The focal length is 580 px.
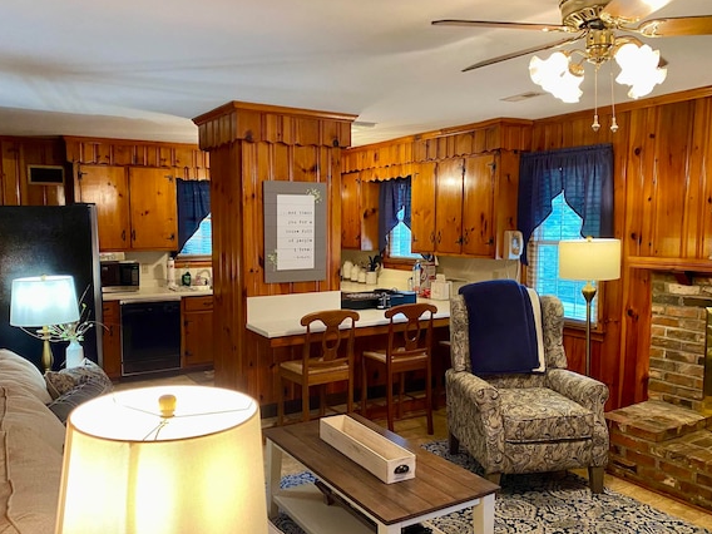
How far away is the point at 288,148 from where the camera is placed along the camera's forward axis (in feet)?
14.1

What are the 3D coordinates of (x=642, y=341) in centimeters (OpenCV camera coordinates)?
(204, 53, 417)

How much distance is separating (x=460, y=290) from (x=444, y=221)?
171 centimetres

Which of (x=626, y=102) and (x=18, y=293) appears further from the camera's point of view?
(x=626, y=102)

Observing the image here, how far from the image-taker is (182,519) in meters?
0.78

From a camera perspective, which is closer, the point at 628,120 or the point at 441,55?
the point at 441,55

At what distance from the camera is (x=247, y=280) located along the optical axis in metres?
4.17

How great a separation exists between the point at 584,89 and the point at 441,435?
2.57m

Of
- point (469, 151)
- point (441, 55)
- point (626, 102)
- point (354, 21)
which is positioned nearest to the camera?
point (354, 21)

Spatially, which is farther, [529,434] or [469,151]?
[469,151]

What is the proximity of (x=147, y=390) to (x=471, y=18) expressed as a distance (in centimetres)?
209

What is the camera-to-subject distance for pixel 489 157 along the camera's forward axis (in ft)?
16.2

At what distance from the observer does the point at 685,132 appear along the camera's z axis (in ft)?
12.8

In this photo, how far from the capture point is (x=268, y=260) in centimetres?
423

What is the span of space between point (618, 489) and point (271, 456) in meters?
2.05

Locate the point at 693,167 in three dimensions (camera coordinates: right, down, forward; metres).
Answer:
(2.21, -0.65, 3.86)

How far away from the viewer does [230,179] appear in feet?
13.9

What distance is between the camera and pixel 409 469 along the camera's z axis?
7.83ft

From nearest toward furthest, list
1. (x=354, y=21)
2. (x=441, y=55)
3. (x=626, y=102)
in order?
(x=354, y=21) < (x=441, y=55) < (x=626, y=102)

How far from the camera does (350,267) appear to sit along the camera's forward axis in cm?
692

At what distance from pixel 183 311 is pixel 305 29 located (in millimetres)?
3937

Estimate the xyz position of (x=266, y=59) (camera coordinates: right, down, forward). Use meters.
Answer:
(-0.46, -1.06, 2.97)

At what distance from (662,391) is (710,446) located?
659 mm
